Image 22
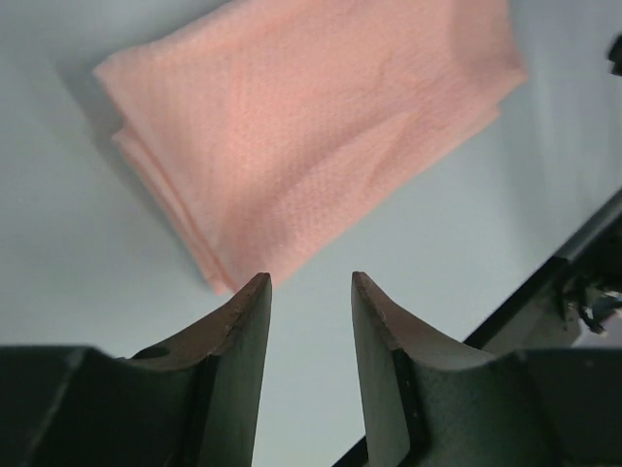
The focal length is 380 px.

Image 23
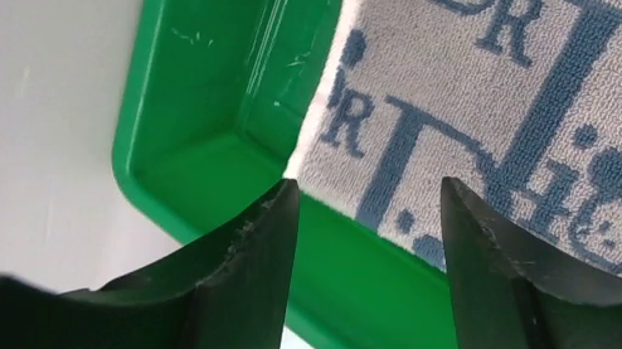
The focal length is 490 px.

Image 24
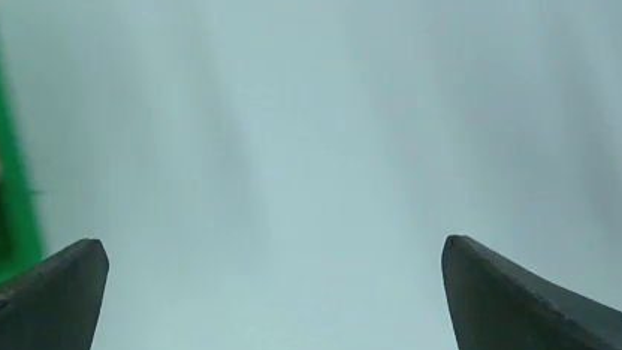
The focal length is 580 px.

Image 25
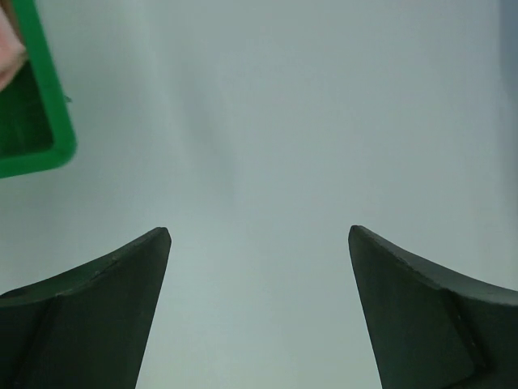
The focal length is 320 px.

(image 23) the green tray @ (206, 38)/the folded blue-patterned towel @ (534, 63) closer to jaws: The folded blue-patterned towel.
